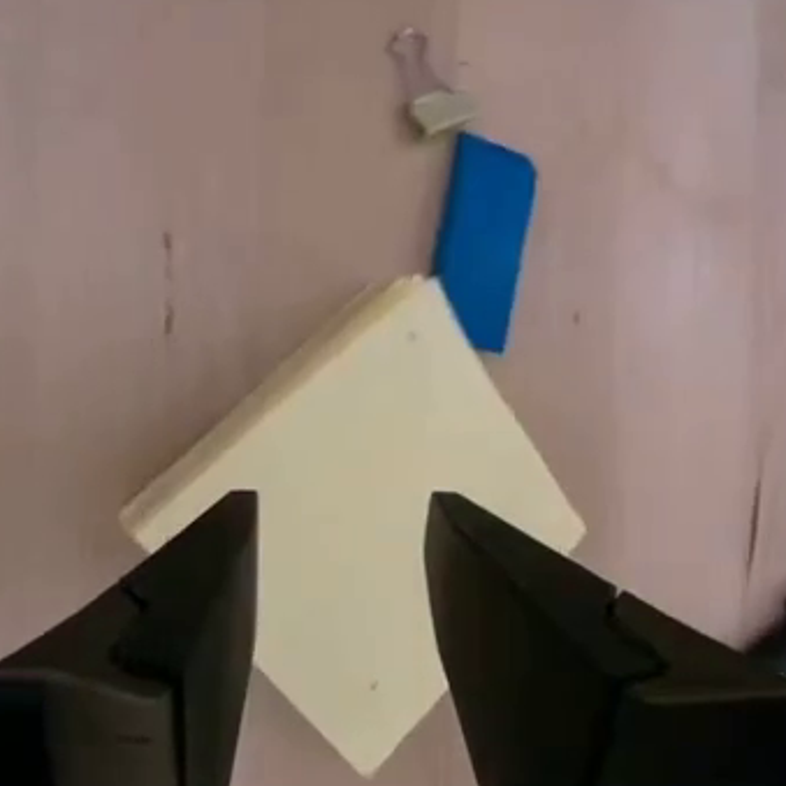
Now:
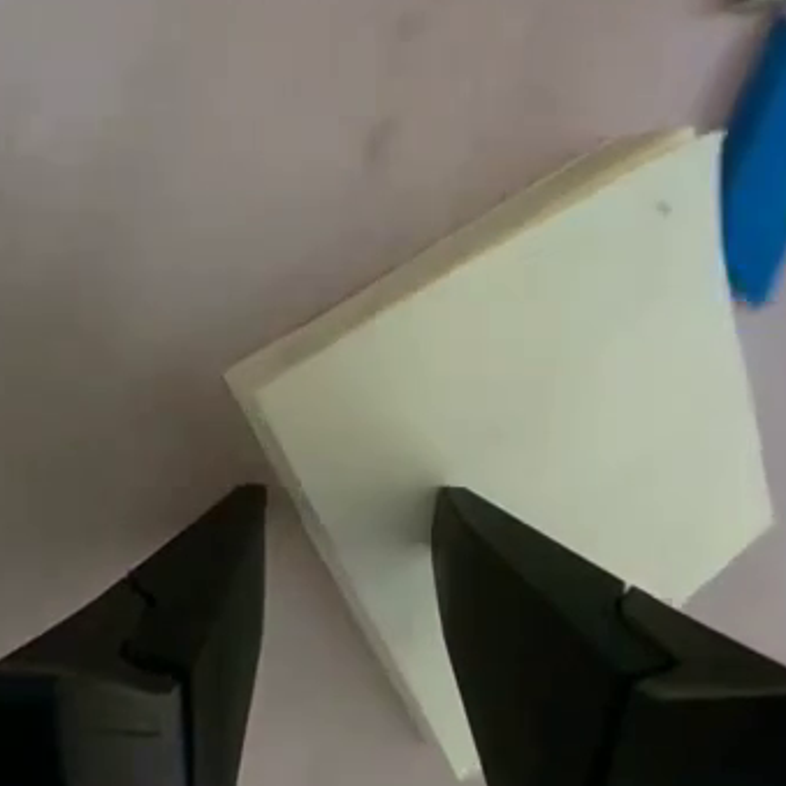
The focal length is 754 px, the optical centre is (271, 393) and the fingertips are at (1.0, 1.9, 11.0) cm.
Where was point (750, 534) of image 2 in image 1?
[573, 540]
